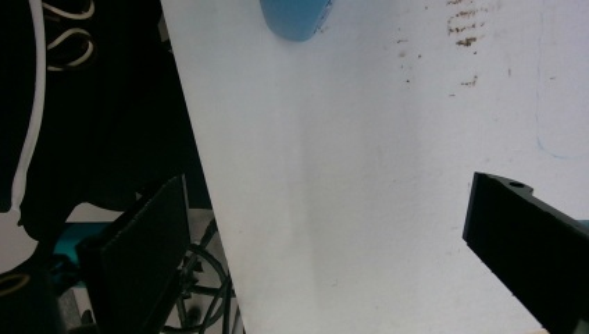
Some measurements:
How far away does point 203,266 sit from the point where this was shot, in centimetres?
86.7 centimetres from the camera.
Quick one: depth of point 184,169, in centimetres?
38.2 centimetres.
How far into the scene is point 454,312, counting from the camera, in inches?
Depth: 12.4 inches.
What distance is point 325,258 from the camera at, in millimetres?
It's about 294 millimetres away.
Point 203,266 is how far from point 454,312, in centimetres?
My estimate is 71.2 centimetres.
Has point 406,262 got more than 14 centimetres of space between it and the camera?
yep
